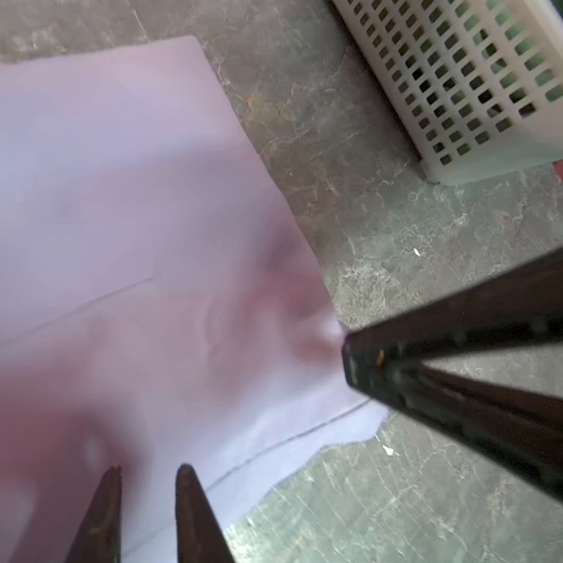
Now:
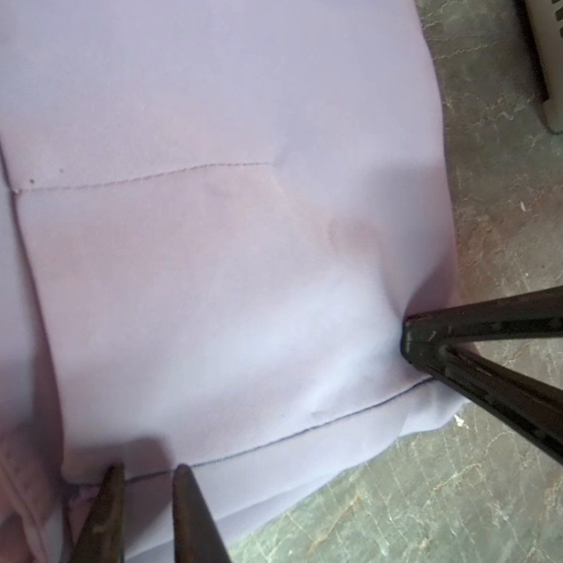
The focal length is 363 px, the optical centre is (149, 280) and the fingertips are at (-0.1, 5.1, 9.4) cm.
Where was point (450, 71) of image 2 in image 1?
[329, 162]
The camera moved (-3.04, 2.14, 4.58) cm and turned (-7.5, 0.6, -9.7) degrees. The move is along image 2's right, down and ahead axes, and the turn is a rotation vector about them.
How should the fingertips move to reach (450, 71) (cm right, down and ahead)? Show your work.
In image 1: (329, 162)
Lens distortion: small
Corrected for the turn = (329, 162) rotated by (7.5, -0.6, 9.7) degrees = (355, 142)
Parallax in x = 355 − 450 = -95 px
Pixels from centre = 355 − 149 = 206 px
Depth = (focal length × move right − pixels from centre × move ahead) / parallax = (363 × (-3.04) − 206 × 4.58) / (-95) = (-1103.52 − 943.48) / (-95) = -2047 / (-95) = 21.5 cm
Right of the camera ≈ 18.0 cm
Down from the camera ≈ -11.6 cm
From the fingertips = (right, down, depth) − fingertips = (18.0, -11.6, 21.5) − (-0.1, 5.1, 9.4) = (18.1, -16.7, 12.1) cm
Between the fingers? no
